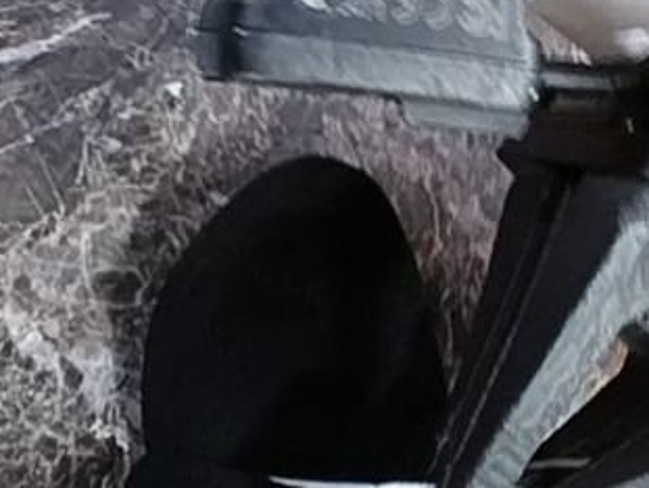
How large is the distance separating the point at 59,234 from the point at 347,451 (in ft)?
0.271

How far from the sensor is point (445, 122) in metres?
0.107

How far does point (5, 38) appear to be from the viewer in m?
0.155

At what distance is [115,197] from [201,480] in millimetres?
66

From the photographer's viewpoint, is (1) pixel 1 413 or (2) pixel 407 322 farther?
(2) pixel 407 322

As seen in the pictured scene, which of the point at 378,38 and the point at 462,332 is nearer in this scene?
the point at 378,38

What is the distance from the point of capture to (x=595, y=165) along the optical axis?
11.9 cm

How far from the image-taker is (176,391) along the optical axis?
5.83 inches

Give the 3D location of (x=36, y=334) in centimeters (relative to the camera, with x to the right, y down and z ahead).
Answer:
(-6.0, 1.9, 14.1)

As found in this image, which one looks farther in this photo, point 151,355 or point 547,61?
point 151,355

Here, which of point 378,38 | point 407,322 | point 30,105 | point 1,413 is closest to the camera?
point 378,38

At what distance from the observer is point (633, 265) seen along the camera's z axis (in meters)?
0.104

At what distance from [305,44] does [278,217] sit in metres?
0.069

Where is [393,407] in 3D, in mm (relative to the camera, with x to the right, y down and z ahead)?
(17, 40, 172)

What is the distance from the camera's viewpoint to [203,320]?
155 mm

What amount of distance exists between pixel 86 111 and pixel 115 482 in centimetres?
8.5

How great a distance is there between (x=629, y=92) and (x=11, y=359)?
0.437 feet

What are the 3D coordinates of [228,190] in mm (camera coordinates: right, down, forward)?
(-23, -13, 170)

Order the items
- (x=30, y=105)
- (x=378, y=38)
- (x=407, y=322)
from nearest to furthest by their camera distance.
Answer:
(x=378, y=38) < (x=30, y=105) < (x=407, y=322)

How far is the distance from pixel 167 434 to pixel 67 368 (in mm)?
25

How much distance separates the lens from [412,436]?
172 mm

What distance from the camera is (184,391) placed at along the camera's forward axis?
149 mm

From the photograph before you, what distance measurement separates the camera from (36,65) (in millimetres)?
157
